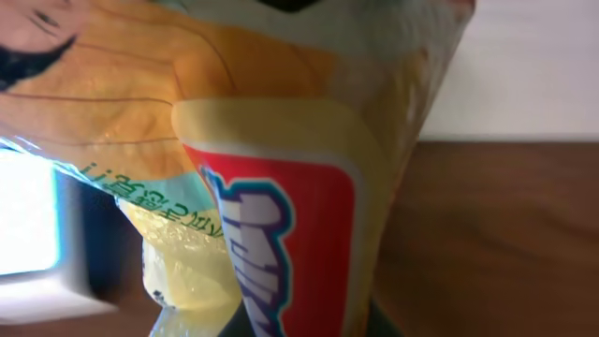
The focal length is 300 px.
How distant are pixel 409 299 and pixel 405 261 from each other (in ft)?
0.095

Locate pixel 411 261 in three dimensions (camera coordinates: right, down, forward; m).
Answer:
(0.096, 0.079, 0.254)

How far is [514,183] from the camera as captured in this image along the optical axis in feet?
0.918

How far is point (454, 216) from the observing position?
0.268 metres

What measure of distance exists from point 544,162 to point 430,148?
0.358ft

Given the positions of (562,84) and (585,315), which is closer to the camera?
(585,315)

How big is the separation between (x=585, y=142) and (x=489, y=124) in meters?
0.103

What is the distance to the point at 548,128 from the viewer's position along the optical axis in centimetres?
28.1

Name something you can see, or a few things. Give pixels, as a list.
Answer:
- scanner (34, 244)
- snack bag (262, 178)

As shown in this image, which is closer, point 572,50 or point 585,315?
point 585,315

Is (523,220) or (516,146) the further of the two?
(516,146)

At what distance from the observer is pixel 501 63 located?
30.7 cm

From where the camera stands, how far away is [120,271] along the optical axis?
245 mm

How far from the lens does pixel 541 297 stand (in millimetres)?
244

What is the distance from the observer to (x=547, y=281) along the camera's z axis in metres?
0.248

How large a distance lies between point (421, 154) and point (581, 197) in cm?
14.8

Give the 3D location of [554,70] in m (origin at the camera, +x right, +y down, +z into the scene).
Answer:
(0.263, -0.098, 0.306)

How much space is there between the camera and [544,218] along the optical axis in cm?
26.8
